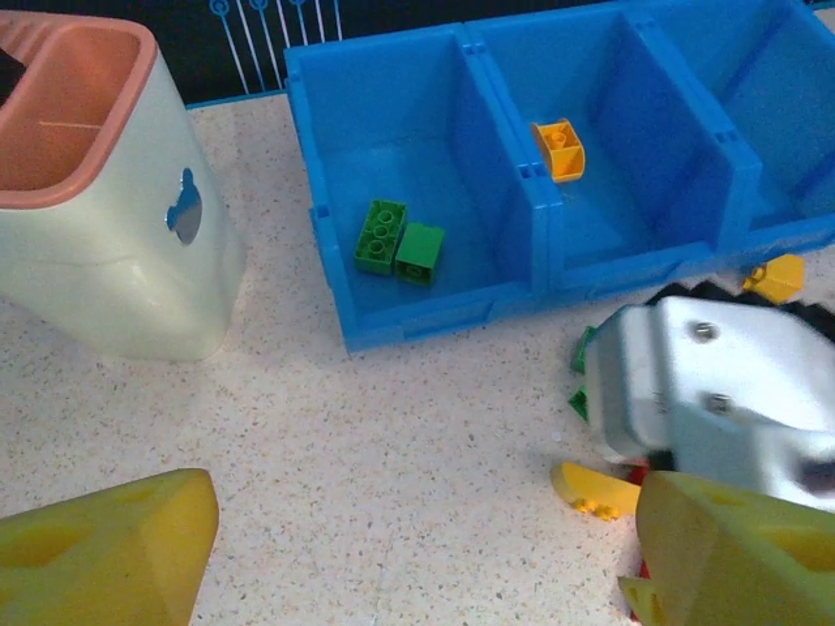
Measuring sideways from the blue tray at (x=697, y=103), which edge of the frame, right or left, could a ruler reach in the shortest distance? right
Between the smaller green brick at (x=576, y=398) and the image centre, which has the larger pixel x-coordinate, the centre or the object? the object
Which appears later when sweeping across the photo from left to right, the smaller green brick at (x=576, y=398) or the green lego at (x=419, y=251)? the smaller green brick
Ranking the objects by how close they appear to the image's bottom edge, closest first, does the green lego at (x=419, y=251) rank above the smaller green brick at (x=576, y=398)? no
